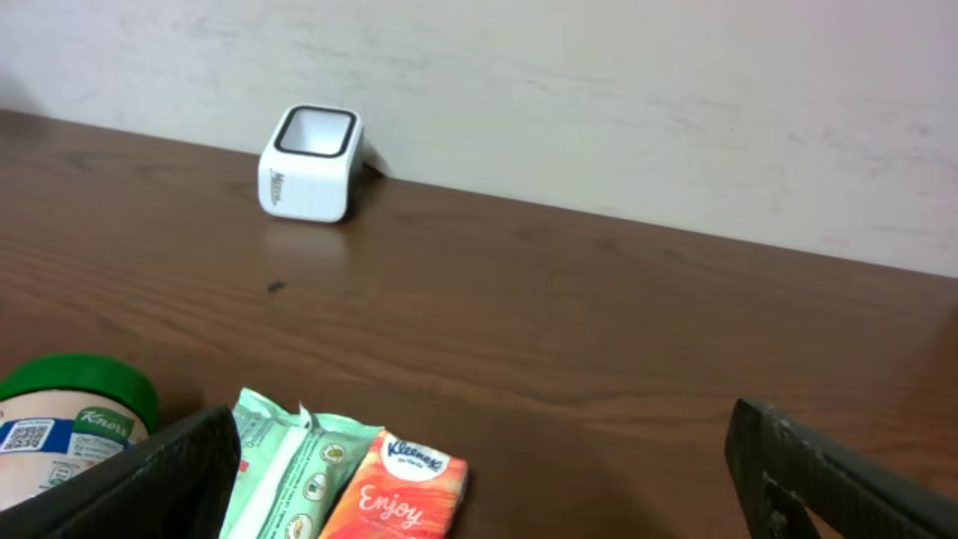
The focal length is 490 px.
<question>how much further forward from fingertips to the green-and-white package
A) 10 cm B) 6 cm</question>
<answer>A) 10 cm</answer>
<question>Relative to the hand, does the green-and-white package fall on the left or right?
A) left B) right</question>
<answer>A) left</answer>
